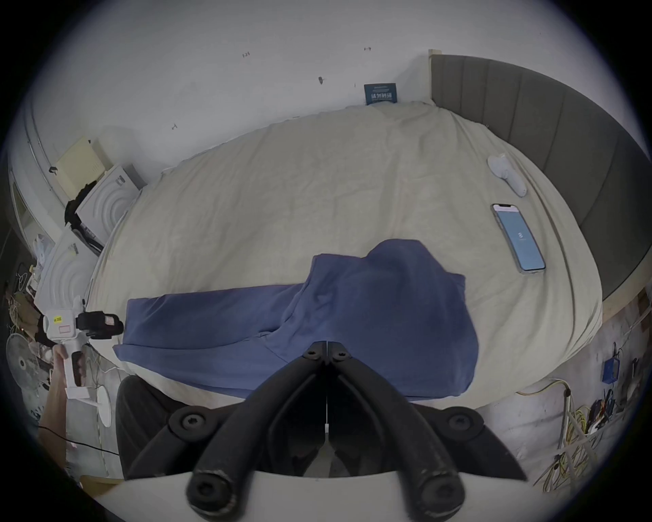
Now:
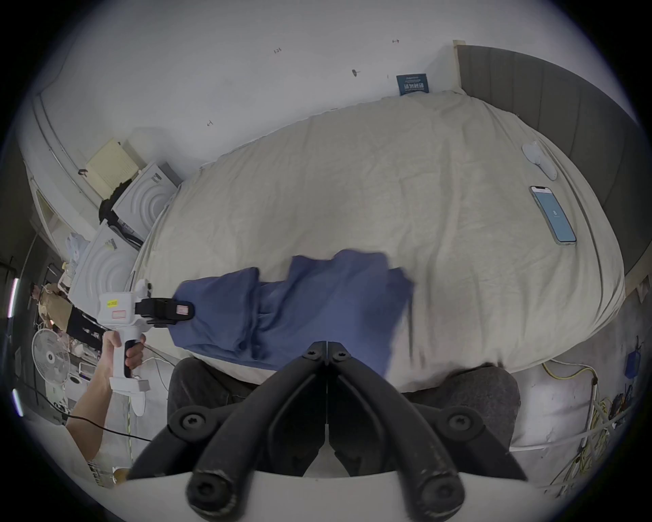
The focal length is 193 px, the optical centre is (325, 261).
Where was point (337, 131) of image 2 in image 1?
[287, 142]
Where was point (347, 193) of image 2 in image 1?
[276, 213]
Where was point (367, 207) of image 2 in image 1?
[292, 230]
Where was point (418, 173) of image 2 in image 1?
[357, 190]
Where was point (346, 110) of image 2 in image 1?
[306, 120]
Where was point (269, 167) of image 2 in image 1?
[215, 178]
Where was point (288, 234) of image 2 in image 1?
[213, 257]
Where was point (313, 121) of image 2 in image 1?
[271, 129]
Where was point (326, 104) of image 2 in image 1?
[289, 112]
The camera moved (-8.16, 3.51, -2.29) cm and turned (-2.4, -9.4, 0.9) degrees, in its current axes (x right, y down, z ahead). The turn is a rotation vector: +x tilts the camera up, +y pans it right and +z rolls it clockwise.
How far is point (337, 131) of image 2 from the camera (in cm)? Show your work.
Match in image 1: (287, 142)
Lens distortion: too large to triangulate
Depth by eye ≈ 58.7 cm
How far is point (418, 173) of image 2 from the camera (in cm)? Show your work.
Match in image 1: (357, 190)
Lens distortion: too large to triangulate
Depth by eye ≈ 34.5 cm
